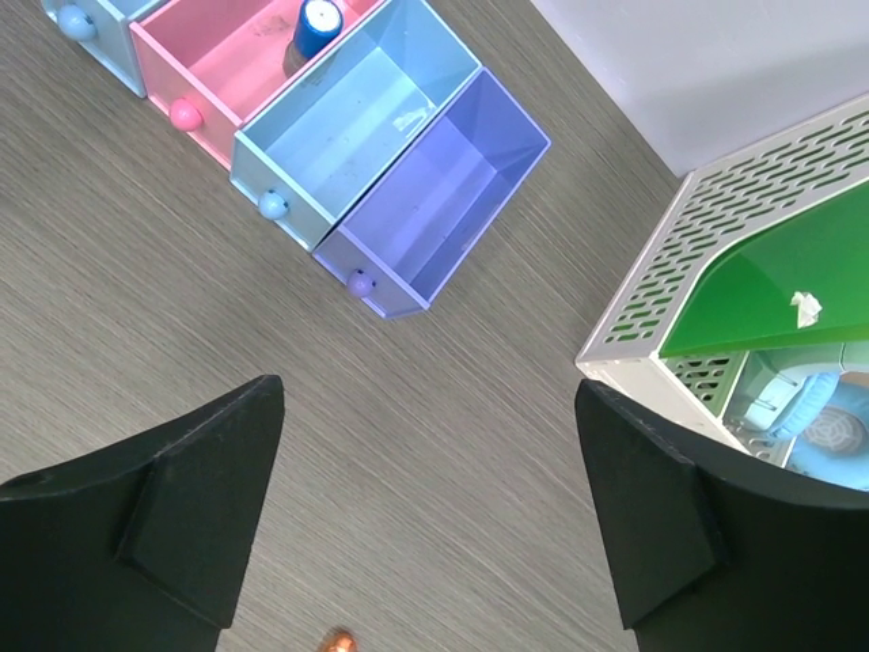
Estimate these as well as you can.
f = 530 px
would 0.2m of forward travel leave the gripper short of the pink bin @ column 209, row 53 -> Yes
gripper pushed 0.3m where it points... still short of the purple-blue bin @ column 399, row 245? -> No
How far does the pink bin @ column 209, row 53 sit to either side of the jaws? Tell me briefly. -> Maybe 0.155m left.
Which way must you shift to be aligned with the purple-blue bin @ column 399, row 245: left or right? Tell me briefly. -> Left, that's it.
